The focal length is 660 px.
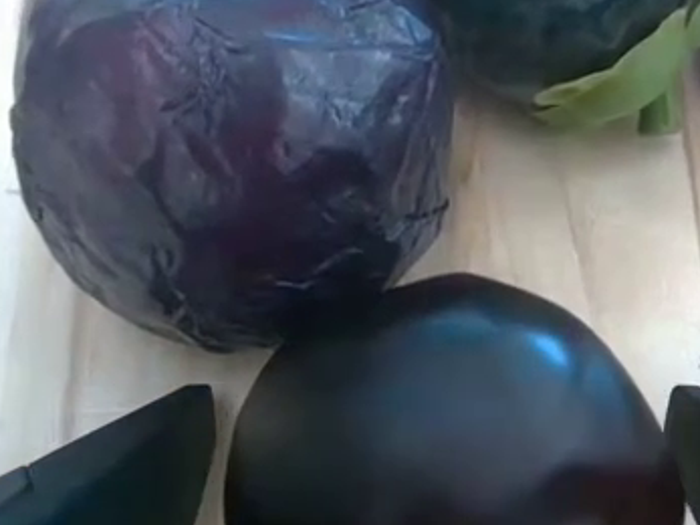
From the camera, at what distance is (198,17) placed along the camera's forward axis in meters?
0.074

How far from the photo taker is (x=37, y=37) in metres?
0.083

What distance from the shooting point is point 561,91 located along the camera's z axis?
0.350 feet

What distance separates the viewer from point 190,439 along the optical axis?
3.73 inches

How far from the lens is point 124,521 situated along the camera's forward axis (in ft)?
0.251

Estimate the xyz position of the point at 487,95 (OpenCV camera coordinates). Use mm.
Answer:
(28, -34, 133)

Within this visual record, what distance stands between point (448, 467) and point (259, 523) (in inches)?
1.05

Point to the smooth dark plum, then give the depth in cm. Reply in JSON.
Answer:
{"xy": [450, 465], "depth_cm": 7.2}

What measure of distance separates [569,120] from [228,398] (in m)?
0.077

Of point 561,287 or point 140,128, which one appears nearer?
point 140,128

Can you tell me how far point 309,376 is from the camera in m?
0.083

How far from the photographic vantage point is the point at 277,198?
2.96 inches

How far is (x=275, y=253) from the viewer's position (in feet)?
0.254

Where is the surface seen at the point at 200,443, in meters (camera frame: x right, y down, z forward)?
(-0.022, 0.027, 0.099)

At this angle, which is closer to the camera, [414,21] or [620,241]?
[414,21]

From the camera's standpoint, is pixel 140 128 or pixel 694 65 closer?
pixel 140 128

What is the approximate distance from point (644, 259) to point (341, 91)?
7.7 cm

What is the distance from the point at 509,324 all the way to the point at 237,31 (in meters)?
0.047
